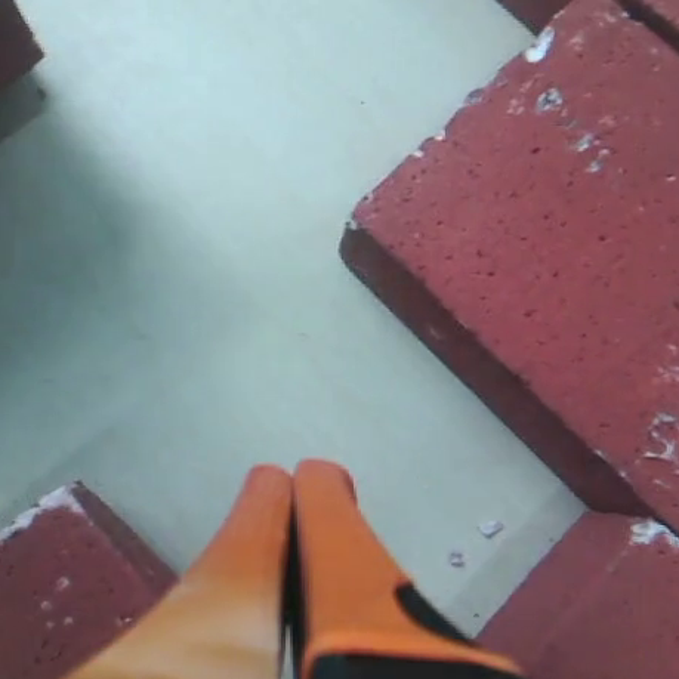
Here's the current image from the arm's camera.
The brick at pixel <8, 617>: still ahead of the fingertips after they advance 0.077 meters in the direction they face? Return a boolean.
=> false
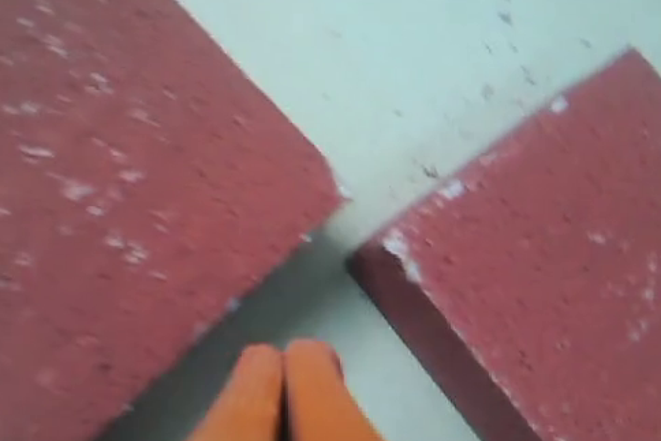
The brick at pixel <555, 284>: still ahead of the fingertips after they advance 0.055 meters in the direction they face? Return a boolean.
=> true
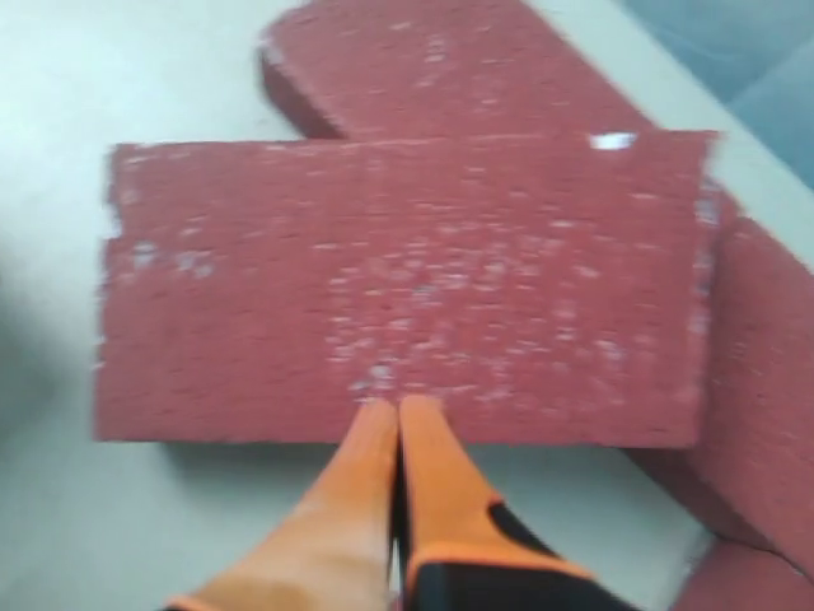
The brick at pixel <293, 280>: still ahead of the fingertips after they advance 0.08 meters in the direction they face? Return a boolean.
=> true
